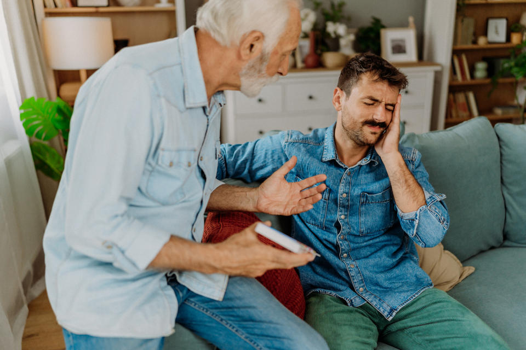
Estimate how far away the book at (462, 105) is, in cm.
401.2
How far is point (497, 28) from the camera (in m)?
3.949
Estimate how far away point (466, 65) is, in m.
3.910
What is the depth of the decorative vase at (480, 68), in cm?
394.9
